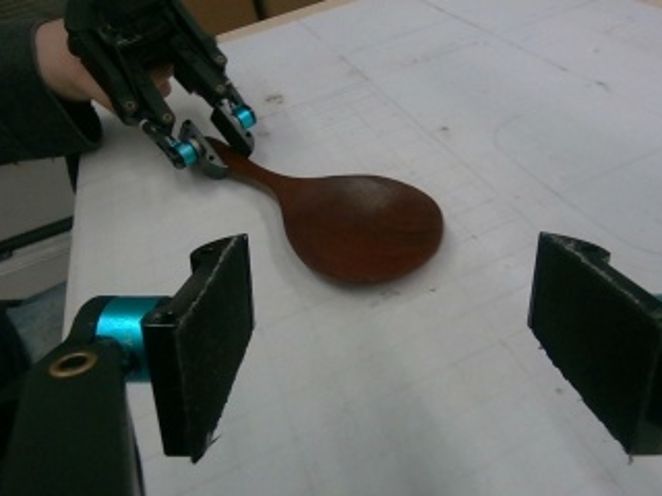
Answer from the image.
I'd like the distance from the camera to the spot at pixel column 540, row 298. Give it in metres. Looks like 0.101 metres.
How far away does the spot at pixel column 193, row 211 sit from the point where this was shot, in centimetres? Maybe 29.7 centimetres.
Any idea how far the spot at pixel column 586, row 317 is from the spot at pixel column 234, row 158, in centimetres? Straight line: 27.0 centimetres.
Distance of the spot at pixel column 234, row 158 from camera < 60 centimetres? Yes.
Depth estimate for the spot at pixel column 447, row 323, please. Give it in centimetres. Around 20.1 centimetres.
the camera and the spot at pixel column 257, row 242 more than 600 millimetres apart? No.
